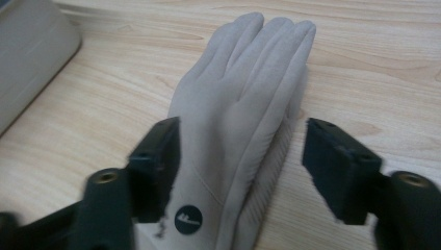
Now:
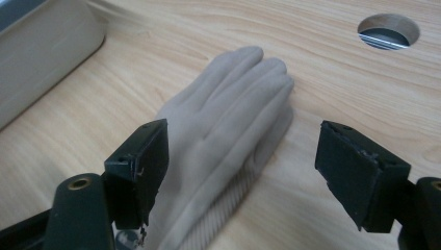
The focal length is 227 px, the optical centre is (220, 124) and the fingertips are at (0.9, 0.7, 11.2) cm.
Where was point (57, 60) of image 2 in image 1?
[35, 68]
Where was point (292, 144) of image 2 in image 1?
[314, 96]
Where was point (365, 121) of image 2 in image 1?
[374, 61]
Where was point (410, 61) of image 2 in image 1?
[395, 4]
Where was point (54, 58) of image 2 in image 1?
[31, 66]
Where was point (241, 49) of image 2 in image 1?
[242, 16]
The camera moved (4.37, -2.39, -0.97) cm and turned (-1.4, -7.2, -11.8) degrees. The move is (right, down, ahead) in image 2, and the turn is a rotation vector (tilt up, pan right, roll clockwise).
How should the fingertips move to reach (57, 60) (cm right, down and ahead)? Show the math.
Match in image 1: (35, 68)
Lens distortion: small
Without the rotation = (35, 68) rotated by (1.4, 7.2, 11.8) degrees = (91, 36)
Disparity in x = 91 - 57 = 34 px
Pixels from centre = 91 - 220 = -129 px
Depth = (focal length · move right - pixels from centre · move ahead) / disparity = (227 · 4.37 - (-129) · (-0.97)) / 34 = (991.99 - 125.13) / 34 = 866.86 / 34 = 25.5 cm
Right of the camera ≈ -18.5 cm
Down from the camera ≈ -7.2 cm
From the fingertips = (right, down, depth) - fingertips = (-18.5, -7.2, 25.5) - (0.9, 0.7, 11.2) = (-19.4, -7.9, 14.3) cm
Between the fingers? no
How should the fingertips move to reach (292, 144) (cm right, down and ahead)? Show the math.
Match in image 1: (314, 96)
Lens distortion: small
Without the rotation = (314, 96) rotated by (1.4, 7.2, 11.8) degrees = (354, 113)
Disparity in x = 354 - 292 = 62 px
Pixels from centre = 354 - 220 = 134 px
Depth = (focal length · move right - pixels from centre · move ahead) / disparity = (227 · 4.37 - 134 · (-0.97)) / 62 = (991.99 - (-129.98)) / 62 = 1121.97 / 62 = 18.1 cm
Right of the camera = (x - centre x) · depth / focal length = (292 - 220) · 18.1 / 227 = 5.7 cm
Down from the camera = (y - centre y) · depth / focal length = (144 - 124) · 18.1 / 227 = 1.6 cm
From the fingertips = (right, down, depth) - fingertips = (5.7, 1.6, 18.1) - (0.9, 0.7, 11.2) = (4.8, 0.9, 6.9) cm
Between the fingers? no
